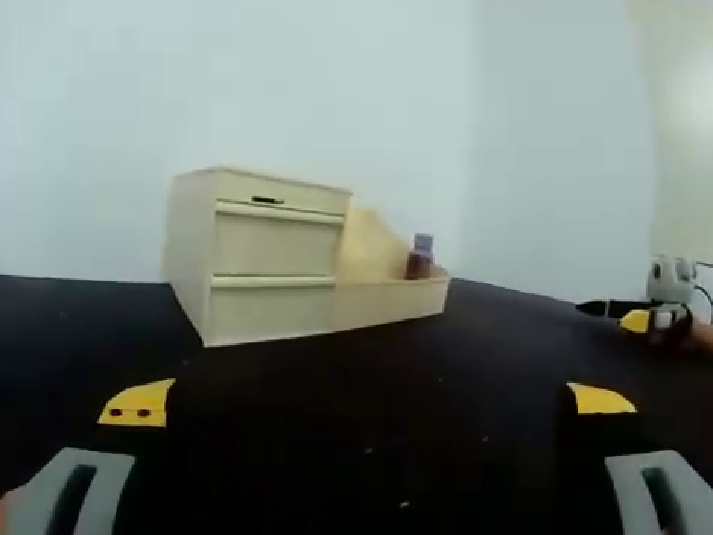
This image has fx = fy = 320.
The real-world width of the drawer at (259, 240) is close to 2.3 inches.
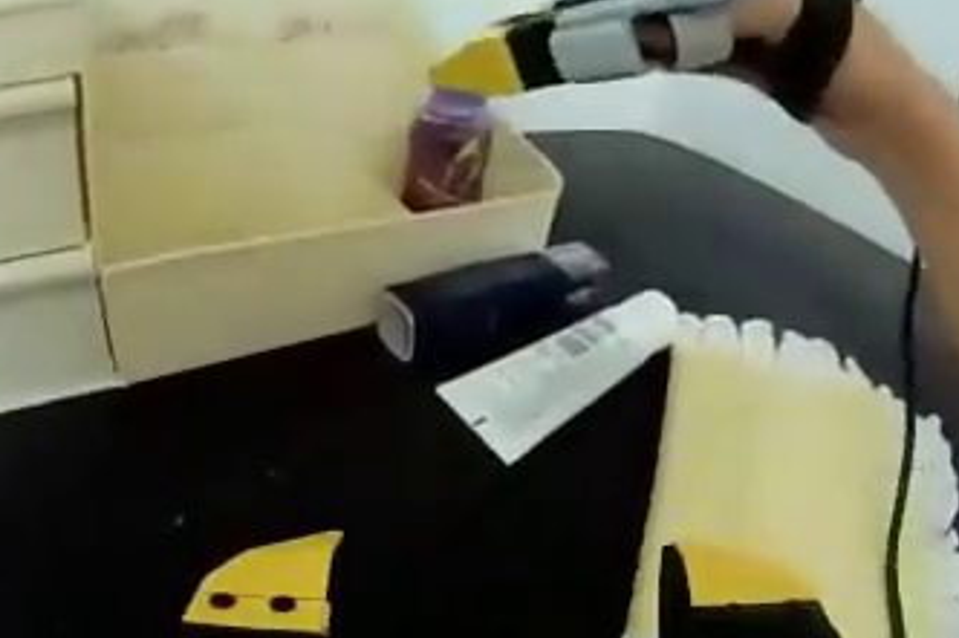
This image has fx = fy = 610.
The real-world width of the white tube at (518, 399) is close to 1.3 inches.
